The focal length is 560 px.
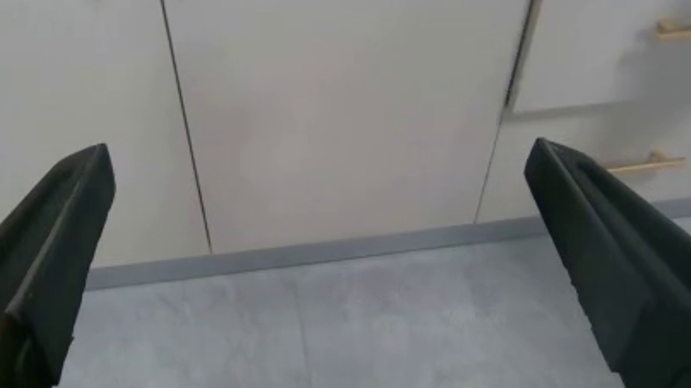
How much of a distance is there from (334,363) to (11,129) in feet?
1.873

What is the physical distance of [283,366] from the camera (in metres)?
0.866

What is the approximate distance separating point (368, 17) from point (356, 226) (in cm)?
35.4

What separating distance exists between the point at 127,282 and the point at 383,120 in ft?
1.774

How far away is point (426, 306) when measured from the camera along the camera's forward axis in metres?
0.946

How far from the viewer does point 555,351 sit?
0.903 meters

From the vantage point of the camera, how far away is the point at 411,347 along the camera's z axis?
2.942 ft

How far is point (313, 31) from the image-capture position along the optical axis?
2.005 feet

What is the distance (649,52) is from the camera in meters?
0.743

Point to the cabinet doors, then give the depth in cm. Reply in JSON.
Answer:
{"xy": [336, 60], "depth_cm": 64.5}

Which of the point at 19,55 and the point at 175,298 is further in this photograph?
the point at 175,298

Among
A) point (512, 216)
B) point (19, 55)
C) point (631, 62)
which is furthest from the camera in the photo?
point (512, 216)

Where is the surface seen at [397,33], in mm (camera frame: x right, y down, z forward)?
(57, -183, 639)

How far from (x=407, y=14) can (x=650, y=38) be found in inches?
12.81

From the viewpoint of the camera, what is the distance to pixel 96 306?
3.004 ft

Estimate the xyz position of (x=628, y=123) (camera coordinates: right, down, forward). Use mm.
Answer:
(399, -100, 834)

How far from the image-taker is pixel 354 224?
0.868 m

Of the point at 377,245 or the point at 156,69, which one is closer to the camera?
the point at 156,69
